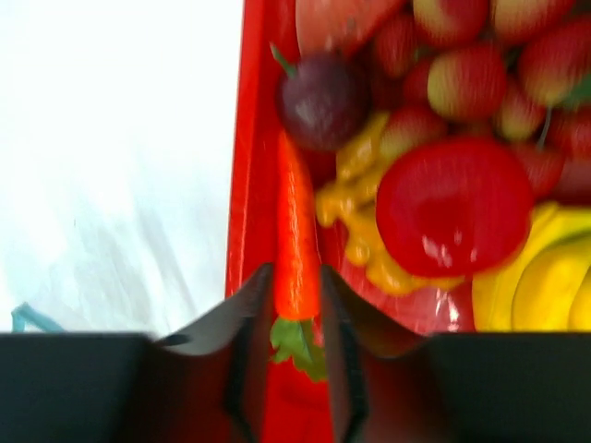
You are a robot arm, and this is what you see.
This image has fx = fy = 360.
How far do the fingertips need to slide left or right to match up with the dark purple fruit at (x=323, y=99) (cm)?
1.6 cm right, approximately.
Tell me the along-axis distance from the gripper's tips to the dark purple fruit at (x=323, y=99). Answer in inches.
3.9 in forward.
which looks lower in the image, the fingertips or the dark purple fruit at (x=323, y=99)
In the image, the fingertips appear lower than the dark purple fruit at (x=323, y=99).
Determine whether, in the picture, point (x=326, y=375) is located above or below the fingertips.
Point (x=326, y=375) appears below the fingertips in the picture.
